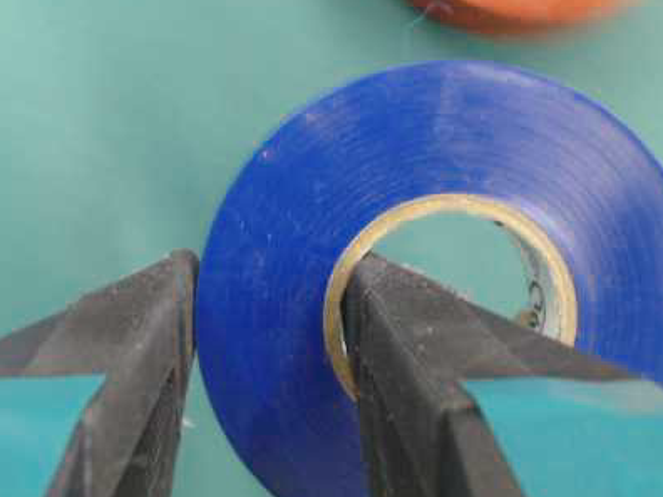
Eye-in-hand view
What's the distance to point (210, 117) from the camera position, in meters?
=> 0.233 meters
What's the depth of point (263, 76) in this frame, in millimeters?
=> 234 millimeters
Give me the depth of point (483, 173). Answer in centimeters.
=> 14.1 centimeters
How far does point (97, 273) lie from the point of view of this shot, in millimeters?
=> 229 millimeters
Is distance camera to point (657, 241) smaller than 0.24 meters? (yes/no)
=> yes
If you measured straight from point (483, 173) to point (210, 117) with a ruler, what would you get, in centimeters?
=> 10.4 centimeters
